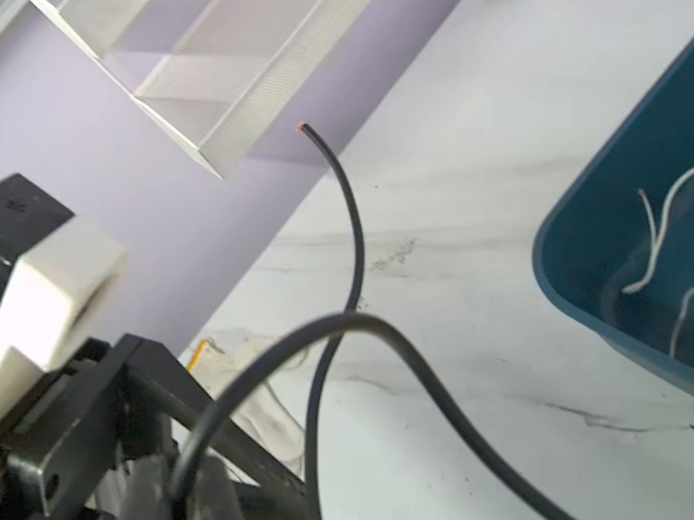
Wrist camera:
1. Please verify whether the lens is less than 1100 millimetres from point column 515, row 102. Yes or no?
yes
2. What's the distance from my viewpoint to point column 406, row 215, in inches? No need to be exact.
23 inches
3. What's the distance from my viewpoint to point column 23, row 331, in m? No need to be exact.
0.14 metres
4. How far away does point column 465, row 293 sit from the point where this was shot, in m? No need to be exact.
0.51 metres
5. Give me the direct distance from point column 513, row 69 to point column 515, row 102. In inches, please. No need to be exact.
2 inches
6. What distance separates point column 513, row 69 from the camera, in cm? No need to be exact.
62 centimetres
